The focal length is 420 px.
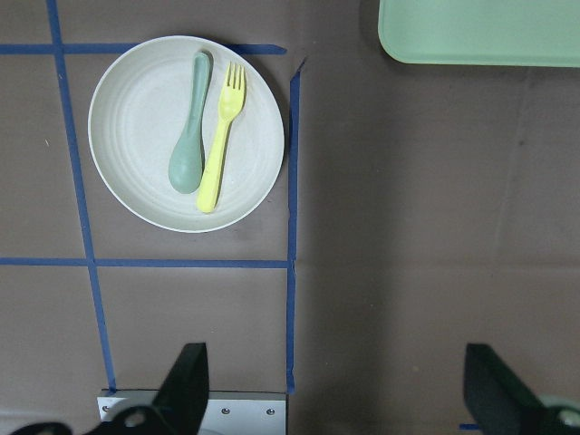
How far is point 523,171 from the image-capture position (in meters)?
0.467

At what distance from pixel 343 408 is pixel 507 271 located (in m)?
0.280

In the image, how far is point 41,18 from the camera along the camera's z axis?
1.387 ft

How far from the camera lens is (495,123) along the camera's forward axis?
451mm

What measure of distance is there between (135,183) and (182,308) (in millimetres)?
166

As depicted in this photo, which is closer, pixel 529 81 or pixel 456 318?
pixel 529 81

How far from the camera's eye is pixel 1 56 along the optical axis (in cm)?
43.4

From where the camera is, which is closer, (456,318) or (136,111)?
(136,111)

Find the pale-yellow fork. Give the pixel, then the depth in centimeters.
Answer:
(221, 136), 44.7 centimeters

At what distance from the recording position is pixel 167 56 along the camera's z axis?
16.69 inches

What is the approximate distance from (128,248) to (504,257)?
17.67 inches

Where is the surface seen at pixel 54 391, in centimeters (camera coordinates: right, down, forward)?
(-32.4, 23.5, 57.0)

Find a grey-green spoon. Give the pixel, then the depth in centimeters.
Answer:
(188,136), 45.5 centimeters

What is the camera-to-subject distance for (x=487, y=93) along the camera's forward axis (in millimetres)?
441

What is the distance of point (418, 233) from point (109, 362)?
430 millimetres

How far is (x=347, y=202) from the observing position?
481 mm

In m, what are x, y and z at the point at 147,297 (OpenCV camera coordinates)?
(-0.181, 0.098, 0.523)

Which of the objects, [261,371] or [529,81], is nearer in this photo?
[529,81]

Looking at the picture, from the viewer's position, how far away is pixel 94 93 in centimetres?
42.5
